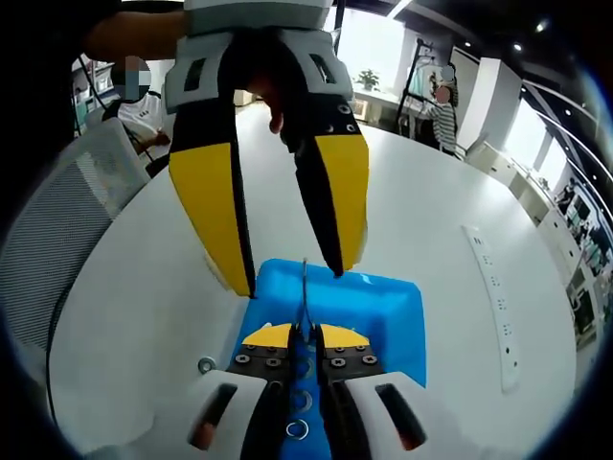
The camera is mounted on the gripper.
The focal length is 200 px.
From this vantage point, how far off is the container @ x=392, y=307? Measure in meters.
0.152 m.
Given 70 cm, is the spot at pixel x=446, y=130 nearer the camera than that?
Nope.
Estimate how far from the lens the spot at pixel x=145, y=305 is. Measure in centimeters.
14.2 cm.
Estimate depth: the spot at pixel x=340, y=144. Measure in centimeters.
6.4 cm.
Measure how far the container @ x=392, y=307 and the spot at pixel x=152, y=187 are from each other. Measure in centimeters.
38.0 cm.
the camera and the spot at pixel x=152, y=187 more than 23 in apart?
Nope.
